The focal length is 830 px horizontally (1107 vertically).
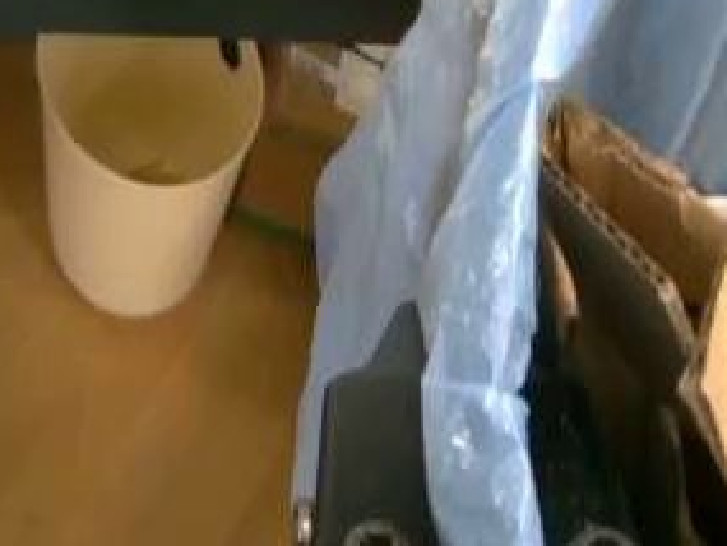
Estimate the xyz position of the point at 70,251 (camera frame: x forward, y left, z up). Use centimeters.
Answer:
(92.7, 32.6, 1.7)

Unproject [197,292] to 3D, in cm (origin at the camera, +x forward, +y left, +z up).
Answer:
(104.2, 20.7, -1.9)

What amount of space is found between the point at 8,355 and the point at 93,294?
0.105 m

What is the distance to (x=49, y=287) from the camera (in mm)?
977

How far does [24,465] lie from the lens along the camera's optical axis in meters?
0.887

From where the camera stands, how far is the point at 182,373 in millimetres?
993

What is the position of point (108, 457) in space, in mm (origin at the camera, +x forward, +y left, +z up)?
(923, 286, -157)

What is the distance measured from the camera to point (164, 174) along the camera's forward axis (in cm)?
103.8

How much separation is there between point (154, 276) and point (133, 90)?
17.9 cm

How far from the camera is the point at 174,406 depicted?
972 mm

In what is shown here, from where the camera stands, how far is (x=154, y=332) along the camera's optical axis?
0.999 meters

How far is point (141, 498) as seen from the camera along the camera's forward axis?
36.15 inches

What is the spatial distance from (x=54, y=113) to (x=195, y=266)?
0.229 m

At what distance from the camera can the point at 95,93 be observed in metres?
0.969

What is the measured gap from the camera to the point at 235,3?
233 millimetres
